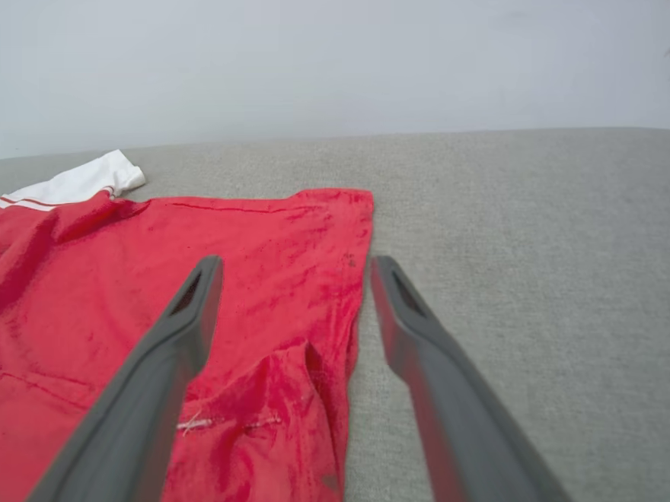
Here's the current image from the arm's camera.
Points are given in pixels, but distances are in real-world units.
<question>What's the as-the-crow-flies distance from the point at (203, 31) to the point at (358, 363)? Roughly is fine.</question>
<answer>0.54 m</answer>
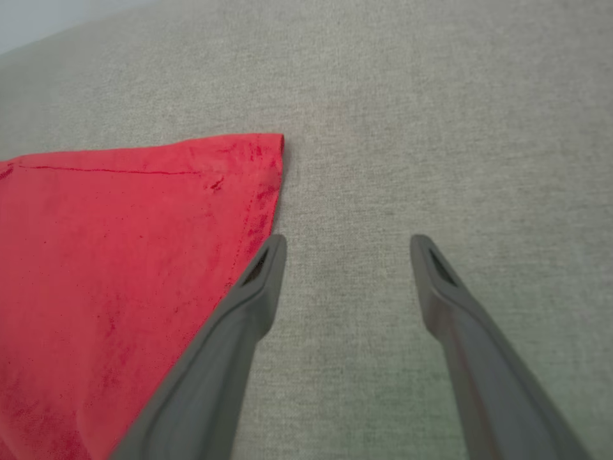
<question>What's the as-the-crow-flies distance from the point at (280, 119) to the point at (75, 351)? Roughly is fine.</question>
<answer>0.16 m</answer>
